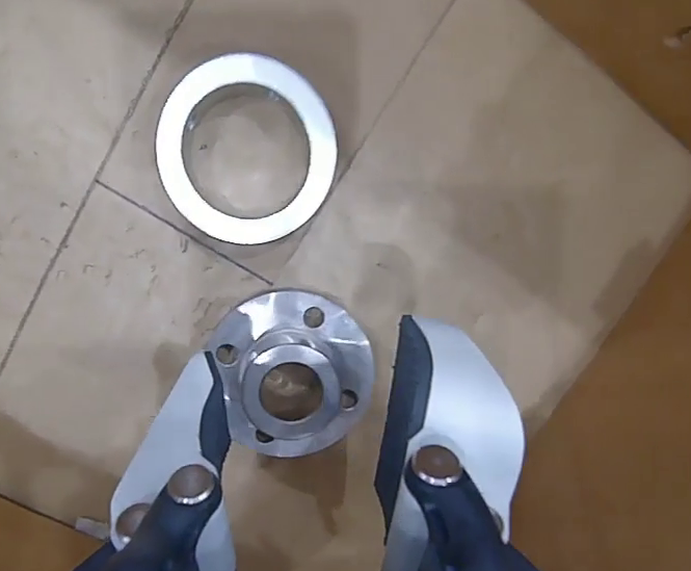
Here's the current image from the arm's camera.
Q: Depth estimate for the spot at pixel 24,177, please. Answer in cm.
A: approx. 15.1cm
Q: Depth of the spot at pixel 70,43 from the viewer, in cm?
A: approx. 14.7cm
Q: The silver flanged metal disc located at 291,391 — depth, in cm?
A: approx. 16.2cm
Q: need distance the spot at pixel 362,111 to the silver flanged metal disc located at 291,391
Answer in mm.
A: approx. 92mm
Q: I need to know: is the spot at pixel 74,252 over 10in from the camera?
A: no
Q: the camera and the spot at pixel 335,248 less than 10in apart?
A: yes
